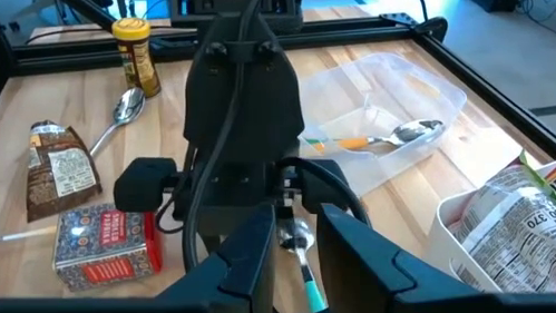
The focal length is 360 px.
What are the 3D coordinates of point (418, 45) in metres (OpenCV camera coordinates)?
(0.270, -0.214, 0.706)

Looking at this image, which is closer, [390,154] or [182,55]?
[390,154]

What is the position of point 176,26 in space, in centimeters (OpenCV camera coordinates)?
(-6.3, -8.0, 22.2)

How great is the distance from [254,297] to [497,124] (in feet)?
1.874

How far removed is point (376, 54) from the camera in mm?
664

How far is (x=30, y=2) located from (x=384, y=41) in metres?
3.051

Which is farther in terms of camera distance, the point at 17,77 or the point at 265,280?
the point at 17,77

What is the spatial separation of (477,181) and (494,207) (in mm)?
186

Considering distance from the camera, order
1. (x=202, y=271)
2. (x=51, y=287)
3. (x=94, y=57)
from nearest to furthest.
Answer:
(x=202, y=271) < (x=51, y=287) < (x=94, y=57)

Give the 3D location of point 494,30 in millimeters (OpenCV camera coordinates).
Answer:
(1693, -986, 2874)

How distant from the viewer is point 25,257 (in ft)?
1.103

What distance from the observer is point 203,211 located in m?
0.227

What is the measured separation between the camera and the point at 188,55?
0.628 meters

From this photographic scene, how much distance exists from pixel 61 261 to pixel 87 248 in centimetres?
2.0

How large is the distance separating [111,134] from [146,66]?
0.356 ft

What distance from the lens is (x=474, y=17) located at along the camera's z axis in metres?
3.053

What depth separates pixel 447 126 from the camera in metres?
0.514

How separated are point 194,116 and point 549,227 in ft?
0.784

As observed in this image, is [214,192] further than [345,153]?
No

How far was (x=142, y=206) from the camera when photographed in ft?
0.918

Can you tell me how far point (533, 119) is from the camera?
0.513 meters

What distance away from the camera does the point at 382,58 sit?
0.653m

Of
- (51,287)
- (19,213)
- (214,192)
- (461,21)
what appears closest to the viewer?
(214,192)
